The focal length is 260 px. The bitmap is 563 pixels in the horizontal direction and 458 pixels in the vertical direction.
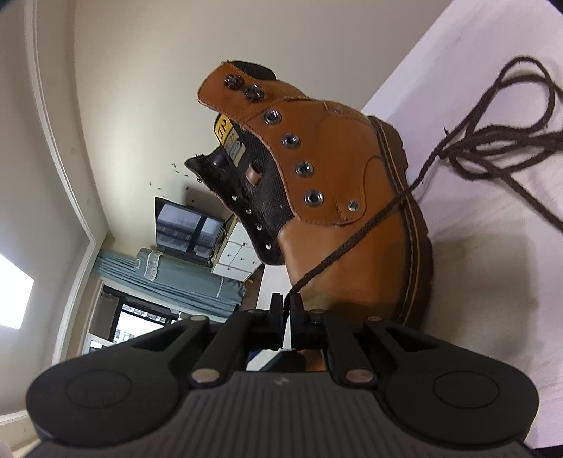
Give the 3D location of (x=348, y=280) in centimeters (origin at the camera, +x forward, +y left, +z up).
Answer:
(14.0, -3.7, -2.2)

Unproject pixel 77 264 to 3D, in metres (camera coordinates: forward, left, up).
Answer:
(2.810, 2.839, -0.334)

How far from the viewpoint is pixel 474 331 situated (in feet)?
0.327

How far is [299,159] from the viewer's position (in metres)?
0.155

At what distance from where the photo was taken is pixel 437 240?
149 mm

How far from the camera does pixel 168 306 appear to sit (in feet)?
11.769

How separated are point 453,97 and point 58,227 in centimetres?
335.7

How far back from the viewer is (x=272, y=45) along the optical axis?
1256mm

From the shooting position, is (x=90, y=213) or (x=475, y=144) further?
(x=90, y=213)

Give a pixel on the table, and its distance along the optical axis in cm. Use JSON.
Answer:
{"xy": [493, 264], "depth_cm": 10.2}

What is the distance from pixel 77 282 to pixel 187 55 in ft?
10.386

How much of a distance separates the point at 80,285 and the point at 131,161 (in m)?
2.040

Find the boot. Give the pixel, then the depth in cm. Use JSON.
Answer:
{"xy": [369, 159], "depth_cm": 16.7}

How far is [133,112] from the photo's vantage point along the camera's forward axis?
1.650 m

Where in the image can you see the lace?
(352, 240)

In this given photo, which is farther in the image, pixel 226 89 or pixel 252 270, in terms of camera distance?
pixel 252 270

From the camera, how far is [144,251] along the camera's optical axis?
10.647 feet

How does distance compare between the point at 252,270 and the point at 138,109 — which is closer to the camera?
the point at 138,109

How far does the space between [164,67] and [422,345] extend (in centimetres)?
194.7

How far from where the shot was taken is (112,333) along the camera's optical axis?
3.544 meters
